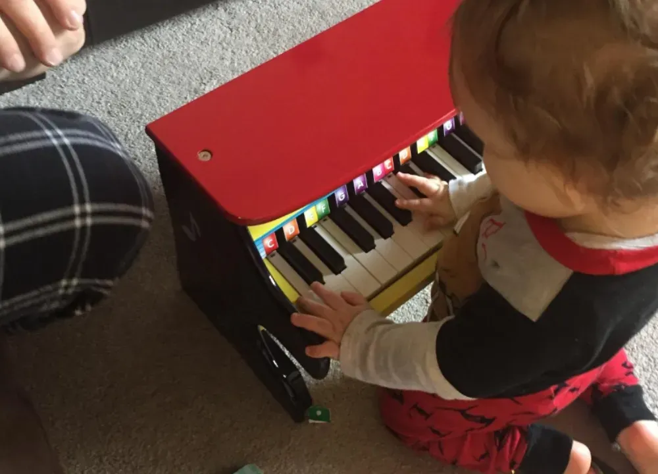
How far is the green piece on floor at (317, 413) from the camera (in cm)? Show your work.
Edge pixels: (306, 414), (330, 414)
Actual size: about 4.2 cm
Size in the image = 330 - 306 = 24 px
Focal length: about 670 px
Distance = focal length * actual size / size in the image = 670 * 4.2 / 24 = 117.2 cm
